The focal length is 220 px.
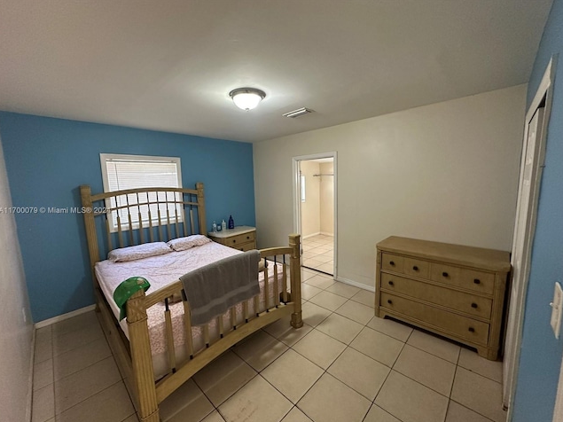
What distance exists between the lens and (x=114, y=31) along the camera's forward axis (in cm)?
114

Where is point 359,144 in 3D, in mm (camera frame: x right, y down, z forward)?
(1042, -880, 2943)

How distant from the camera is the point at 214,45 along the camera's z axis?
1.28 meters

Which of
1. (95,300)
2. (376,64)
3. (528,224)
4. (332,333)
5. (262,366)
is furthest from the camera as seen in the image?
(95,300)

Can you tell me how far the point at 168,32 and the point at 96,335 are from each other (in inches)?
112

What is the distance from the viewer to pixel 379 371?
1795mm

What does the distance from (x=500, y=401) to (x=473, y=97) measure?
250 centimetres

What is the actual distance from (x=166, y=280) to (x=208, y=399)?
3.45ft

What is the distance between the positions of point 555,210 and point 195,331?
2038mm

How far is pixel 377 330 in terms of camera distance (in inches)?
90.2

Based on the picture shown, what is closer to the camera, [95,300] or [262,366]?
[262,366]

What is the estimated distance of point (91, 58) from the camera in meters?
1.37

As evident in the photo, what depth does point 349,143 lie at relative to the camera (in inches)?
119

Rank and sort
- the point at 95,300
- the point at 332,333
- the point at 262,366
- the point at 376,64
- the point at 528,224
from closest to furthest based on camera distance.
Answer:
the point at 528,224, the point at 376,64, the point at 262,366, the point at 332,333, the point at 95,300

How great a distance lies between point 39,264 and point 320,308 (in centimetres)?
322

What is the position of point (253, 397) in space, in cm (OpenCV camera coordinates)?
(-21, 136, 160)

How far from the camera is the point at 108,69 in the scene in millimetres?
1501

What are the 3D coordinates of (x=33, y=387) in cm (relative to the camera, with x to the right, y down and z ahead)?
(-193, 137, 171)

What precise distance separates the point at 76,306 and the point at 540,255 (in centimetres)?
410

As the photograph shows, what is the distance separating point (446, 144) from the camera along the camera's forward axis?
2314 mm

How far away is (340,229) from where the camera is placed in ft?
10.8

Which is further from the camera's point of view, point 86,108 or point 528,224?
point 86,108

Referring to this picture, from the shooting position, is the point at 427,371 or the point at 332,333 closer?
the point at 427,371
